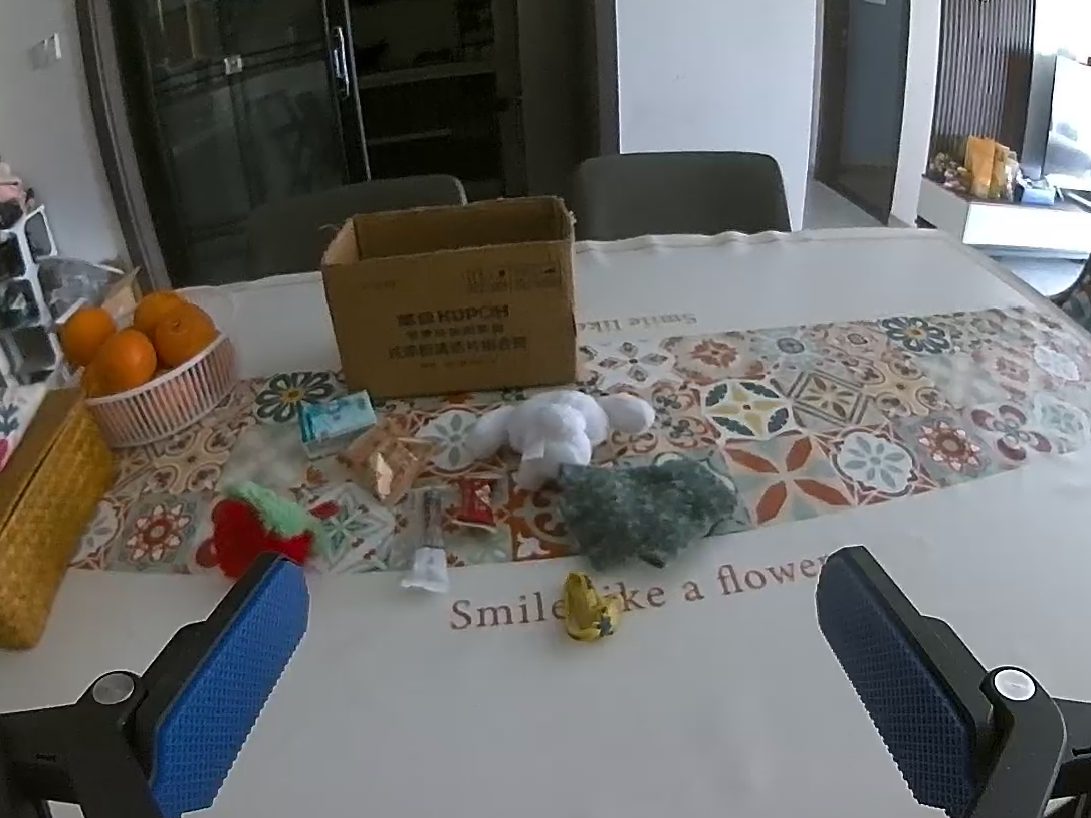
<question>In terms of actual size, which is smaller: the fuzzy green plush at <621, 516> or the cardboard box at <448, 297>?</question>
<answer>fuzzy green plush</answer>
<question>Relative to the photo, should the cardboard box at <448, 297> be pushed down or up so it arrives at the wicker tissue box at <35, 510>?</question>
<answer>down</answer>
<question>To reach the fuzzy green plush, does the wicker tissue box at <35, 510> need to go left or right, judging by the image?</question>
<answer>right</answer>
